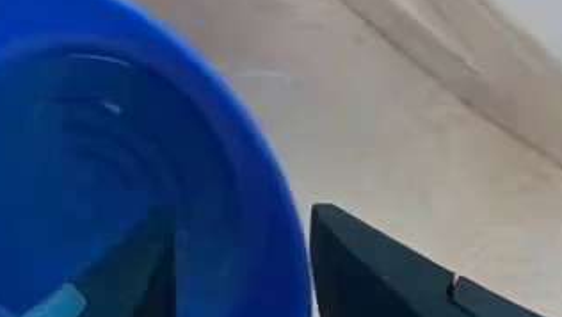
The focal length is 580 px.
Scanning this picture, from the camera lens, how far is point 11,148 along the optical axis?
0.143 m

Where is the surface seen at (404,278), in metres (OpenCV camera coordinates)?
(0.016, 0.016, 0.080)

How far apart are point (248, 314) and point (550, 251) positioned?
0.232 feet

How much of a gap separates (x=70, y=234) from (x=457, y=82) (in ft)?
0.336

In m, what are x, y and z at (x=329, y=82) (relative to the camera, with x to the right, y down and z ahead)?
(0.011, -0.017, 0.135)

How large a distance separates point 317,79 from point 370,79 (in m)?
0.012

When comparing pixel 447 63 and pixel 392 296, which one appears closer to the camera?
pixel 392 296

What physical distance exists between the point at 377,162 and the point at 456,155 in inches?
0.67

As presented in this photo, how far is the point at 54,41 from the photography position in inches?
5.16

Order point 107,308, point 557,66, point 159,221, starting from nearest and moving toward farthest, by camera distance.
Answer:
point 107,308 < point 159,221 < point 557,66

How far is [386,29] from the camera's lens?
0.431 ft

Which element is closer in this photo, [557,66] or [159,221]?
[159,221]

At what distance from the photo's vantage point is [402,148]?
0.451ft

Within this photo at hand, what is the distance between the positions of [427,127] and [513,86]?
2.0cm

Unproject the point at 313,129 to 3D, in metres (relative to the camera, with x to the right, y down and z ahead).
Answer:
(0.007, -0.007, 0.138)

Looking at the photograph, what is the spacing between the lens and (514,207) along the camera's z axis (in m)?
0.139

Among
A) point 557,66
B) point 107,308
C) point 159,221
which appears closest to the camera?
point 107,308

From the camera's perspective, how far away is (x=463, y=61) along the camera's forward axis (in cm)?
13.2

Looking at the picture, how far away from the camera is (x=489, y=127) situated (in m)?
0.135

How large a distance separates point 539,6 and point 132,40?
8.8cm

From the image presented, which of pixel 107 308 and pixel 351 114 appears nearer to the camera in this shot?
pixel 107 308

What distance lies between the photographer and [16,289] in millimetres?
153

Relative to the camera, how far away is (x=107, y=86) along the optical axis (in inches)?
5.41
